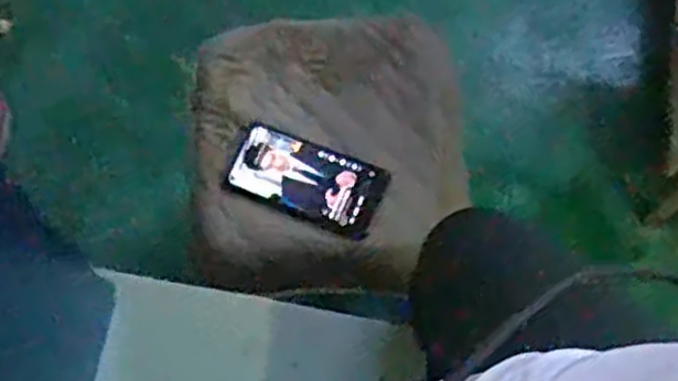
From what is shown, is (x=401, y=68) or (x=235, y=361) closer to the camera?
(x=235, y=361)

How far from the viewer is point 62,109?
2.732 ft

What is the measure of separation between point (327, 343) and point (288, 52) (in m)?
0.351

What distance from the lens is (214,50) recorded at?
35.29 inches

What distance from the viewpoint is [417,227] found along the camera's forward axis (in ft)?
2.731

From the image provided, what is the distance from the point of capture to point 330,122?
0.883 m

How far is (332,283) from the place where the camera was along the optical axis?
82.4 centimetres

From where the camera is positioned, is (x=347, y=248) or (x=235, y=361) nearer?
(x=235, y=361)

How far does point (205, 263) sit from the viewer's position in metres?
0.827

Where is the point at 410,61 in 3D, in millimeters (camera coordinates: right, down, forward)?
(81, -146, 896)

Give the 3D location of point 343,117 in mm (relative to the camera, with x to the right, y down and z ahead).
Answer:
(5, -81, 885)

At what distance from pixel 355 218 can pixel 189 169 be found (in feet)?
0.604

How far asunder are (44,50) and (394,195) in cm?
39.1

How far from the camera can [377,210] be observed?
84.3cm

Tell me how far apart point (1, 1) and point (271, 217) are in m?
0.340

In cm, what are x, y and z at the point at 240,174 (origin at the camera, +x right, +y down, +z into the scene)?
(-10.4, -1.7, 85.4)

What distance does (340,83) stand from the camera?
2.946ft

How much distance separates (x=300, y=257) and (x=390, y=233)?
3.83 inches

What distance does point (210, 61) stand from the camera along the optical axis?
0.891 metres

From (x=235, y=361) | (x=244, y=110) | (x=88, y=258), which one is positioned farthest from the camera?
(x=244, y=110)

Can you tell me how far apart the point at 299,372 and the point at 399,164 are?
26.3cm

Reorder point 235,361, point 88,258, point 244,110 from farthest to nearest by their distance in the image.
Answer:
point 244,110 → point 88,258 → point 235,361
